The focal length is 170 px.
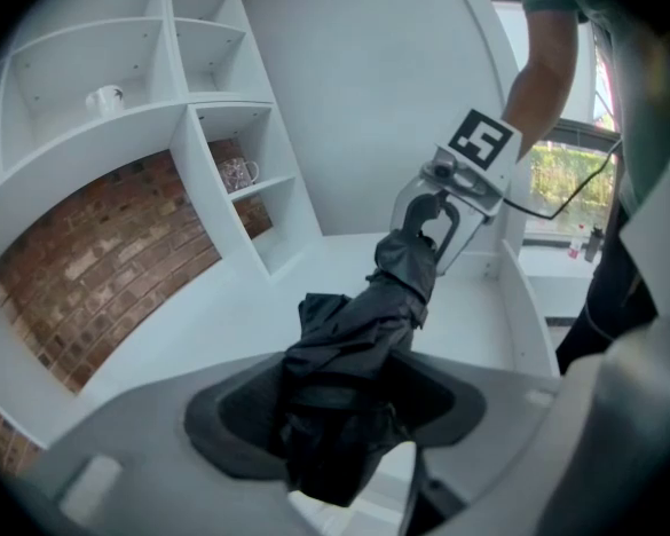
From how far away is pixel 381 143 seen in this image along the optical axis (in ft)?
2.127

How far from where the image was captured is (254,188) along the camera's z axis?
416 millimetres

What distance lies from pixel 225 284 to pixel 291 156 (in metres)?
0.502

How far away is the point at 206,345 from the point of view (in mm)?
328

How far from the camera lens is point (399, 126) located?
57.5cm

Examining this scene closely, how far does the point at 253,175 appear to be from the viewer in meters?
0.625

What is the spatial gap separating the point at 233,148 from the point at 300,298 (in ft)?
2.317

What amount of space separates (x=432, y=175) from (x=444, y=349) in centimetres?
33.2

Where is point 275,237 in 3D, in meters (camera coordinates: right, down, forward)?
(-0.264, -0.135, 0.739)

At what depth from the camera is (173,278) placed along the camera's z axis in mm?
468

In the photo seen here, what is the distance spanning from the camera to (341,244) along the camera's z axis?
567 mm

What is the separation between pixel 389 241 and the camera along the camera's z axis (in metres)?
0.166

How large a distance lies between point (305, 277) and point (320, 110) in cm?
79.0

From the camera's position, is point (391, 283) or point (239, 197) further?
point (239, 197)

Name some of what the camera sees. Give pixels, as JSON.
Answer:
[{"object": "clear glass mug", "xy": [237, 174]}, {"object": "white cup", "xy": [104, 95]}, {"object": "rough red brick back wall", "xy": [108, 275]}]

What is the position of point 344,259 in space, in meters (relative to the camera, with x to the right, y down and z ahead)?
(0.026, -0.024, 0.479)

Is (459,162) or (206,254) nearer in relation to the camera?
(459,162)

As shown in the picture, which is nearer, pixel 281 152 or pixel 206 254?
pixel 281 152
